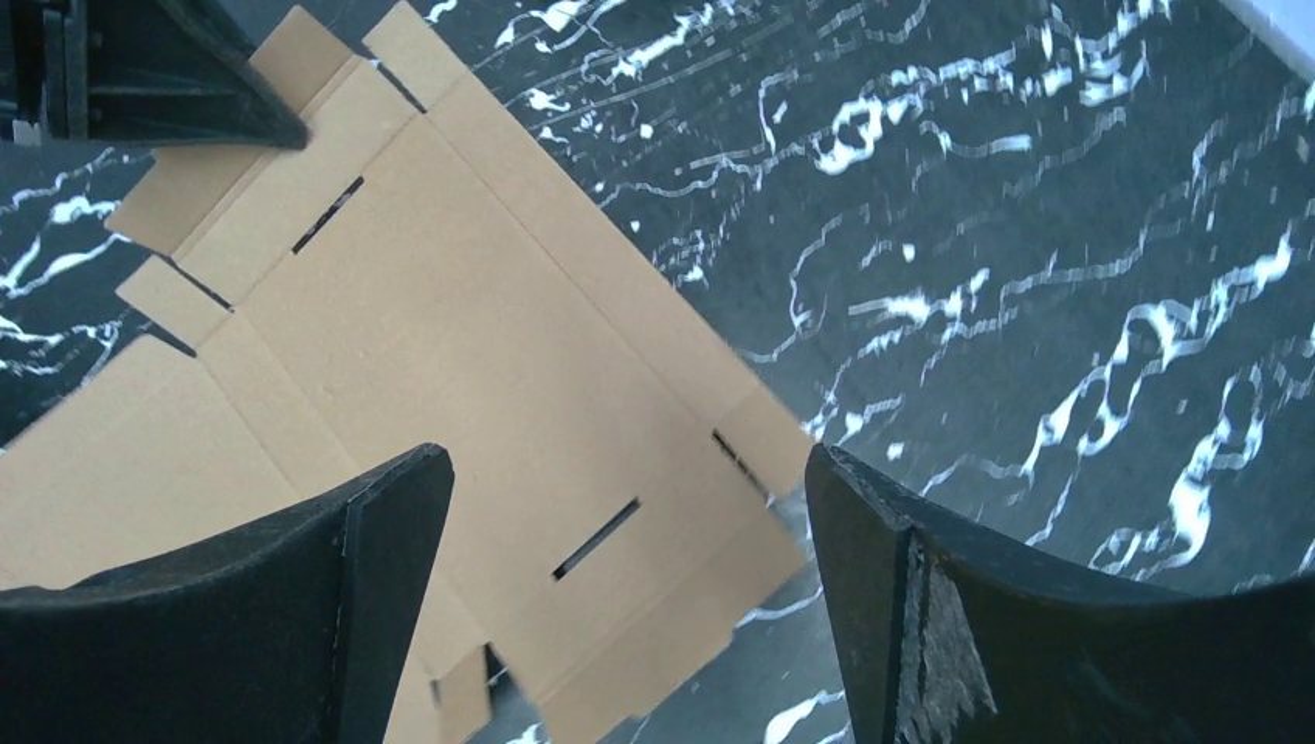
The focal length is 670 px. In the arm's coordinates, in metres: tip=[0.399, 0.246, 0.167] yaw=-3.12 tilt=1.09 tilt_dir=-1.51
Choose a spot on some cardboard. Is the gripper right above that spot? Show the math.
Cardboard: pixel (467, 324)
Going straight down, the gripper lands at: (663, 491)
Gap right in the picture ≈ -0.089 m
Gap up in the picture ≈ 0.076 m
Picture right, in the arm's axes = (cos(yaw), sin(yaw)) = (cos(-3.12), sin(-3.12)) = (-1.000, -0.022)
Picture up, in the arm's axes = (-sin(yaw), cos(yaw)) = (0.022, -1.000)
Move = gap right * picture right + gap up * picture up = -0.089 * (-1.000, -0.022) + 0.076 * (0.022, -1.000) = (0.091, -0.074) m
New position = tip + move = (0.399, 0.246) + (0.091, -0.074) = (0.490, 0.172) m
Distance to move = sqrt(0.091^2 + (-0.074)^2) = 0.117 m
Lined up (within 0.02 m)? 0.117 >= 0.02, so no
